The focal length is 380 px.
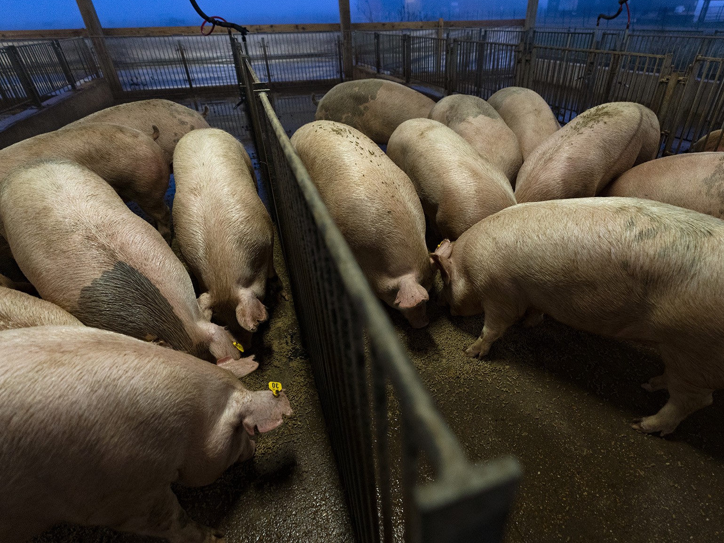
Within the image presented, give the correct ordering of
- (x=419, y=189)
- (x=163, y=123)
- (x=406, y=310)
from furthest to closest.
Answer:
(x=163, y=123), (x=419, y=189), (x=406, y=310)

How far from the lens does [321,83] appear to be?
30.9 feet

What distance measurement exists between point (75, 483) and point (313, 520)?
3.63 ft

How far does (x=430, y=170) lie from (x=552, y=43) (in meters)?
7.71

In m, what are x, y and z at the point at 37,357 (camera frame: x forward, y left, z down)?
(1.50, 1.18, 0.32)

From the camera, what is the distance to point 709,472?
198cm

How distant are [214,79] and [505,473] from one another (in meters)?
10.9

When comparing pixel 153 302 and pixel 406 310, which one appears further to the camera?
pixel 406 310

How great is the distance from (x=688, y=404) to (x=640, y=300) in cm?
70

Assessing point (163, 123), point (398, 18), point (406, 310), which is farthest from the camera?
point (398, 18)

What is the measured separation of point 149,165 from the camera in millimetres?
4194

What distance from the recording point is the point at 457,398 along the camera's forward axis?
254 centimetres

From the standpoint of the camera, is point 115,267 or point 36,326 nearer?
point 36,326

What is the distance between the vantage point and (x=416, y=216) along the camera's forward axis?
305 cm

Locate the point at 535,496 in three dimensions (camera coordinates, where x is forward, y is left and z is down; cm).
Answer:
(200, -96, 124)

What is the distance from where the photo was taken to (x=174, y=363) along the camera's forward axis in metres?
1.73

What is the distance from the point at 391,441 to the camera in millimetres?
2399

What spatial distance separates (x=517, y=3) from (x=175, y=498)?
62.1 m

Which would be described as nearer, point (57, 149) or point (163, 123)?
point (57, 149)

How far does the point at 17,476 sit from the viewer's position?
1.38m

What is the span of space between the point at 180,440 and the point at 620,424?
2494 mm

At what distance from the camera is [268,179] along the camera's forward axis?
13.3 ft

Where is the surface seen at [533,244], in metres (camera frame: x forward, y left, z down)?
(2.32, -1.09, -0.17)
